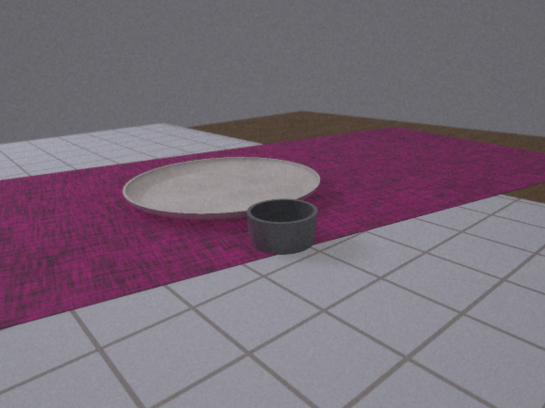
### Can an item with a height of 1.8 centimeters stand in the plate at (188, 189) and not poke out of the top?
nope

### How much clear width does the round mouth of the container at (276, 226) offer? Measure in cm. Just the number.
3.8

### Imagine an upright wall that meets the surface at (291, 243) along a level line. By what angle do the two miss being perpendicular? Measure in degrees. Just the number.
83

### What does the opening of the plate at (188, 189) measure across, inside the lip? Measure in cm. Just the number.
15.7

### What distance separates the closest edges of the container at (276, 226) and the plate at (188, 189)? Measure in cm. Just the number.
0.8

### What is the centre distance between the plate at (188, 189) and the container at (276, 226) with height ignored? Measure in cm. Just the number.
11.0

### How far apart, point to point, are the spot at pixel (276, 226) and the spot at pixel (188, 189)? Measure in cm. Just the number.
14.6

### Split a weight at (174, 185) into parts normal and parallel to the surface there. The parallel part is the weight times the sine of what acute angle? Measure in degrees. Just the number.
0

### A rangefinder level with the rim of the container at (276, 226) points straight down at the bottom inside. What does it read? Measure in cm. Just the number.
1.5

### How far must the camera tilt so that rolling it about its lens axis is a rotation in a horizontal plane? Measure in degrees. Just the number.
70

